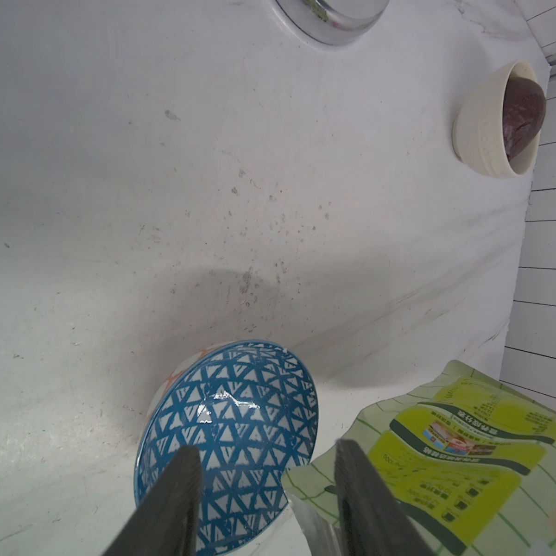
Q1. How far to go forward till I'm level with the white bowl @ (477, 134)?
1. 17.5 in 2. 11.9 in
A1. 2.

Q2. How big is the sideways gap from the hand to the white bowl @ (477, 134), and which way?
1. 9.3 in to the left 2. 9.3 in to the right
A2. 2.

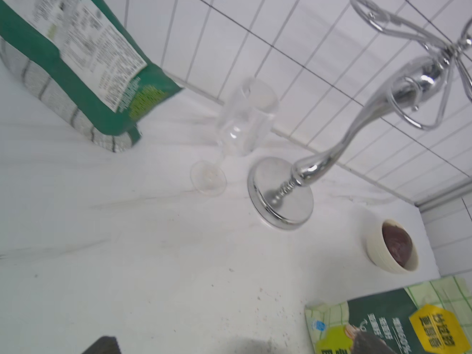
Q3. How far to go forward till I'm level with the bag @ (69, 52)?
1. 19.9 in 2. 36.9 in 3. 5.8 in 4. 10.7 in
A3. 4.

Q4. How big is the sideways gap from the hand to the bag @ (69, 52), and which way?
1. 7.3 in to the right 2. 7.3 in to the left
A4. 2.

